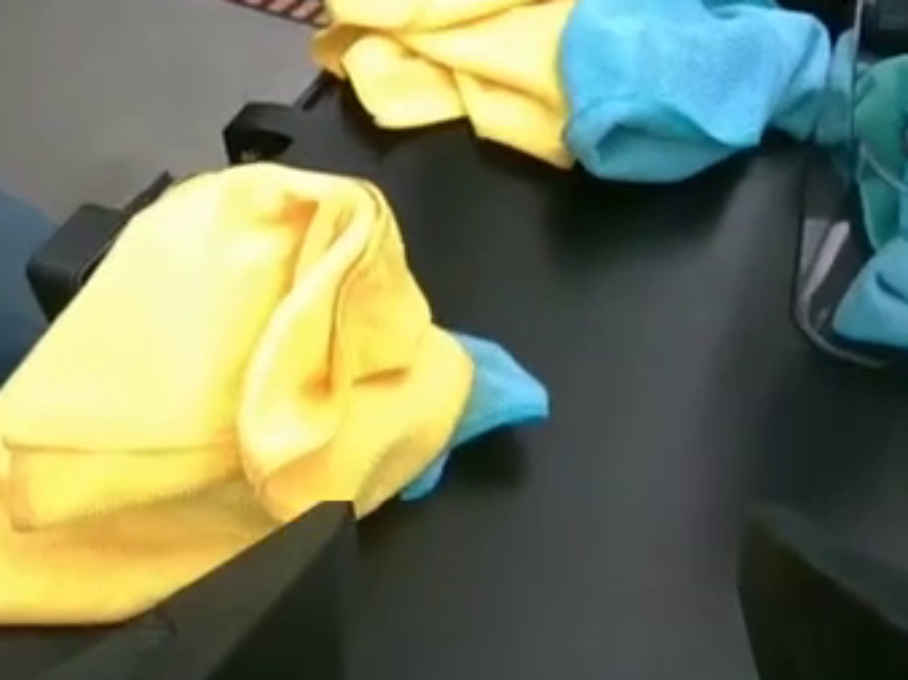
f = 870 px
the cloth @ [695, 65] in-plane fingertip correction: 106 mm right, 53 mm up.
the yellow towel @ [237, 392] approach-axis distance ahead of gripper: 166 mm.
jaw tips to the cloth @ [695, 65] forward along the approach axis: 394 mm.
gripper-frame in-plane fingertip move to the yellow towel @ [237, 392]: 87 mm left, 46 mm down.
